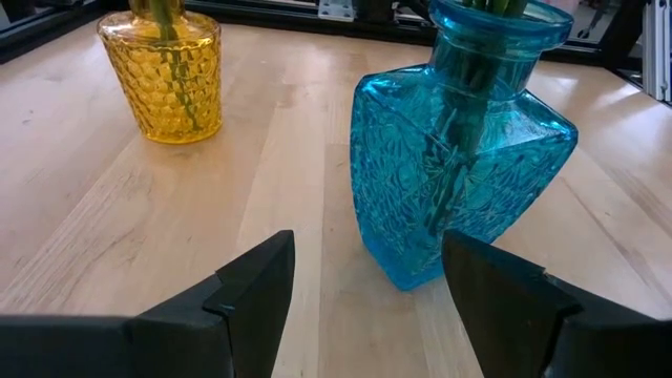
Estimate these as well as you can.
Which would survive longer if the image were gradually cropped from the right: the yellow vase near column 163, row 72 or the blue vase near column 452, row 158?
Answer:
The yellow vase.
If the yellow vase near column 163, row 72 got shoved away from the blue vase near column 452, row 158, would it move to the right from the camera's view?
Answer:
No.
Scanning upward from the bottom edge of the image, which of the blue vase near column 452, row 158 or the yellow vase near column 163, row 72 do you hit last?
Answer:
The yellow vase.
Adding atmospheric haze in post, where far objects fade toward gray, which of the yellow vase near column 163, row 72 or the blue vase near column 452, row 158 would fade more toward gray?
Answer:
The yellow vase.
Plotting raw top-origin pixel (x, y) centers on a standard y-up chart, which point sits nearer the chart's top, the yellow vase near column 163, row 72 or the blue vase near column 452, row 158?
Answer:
The blue vase.
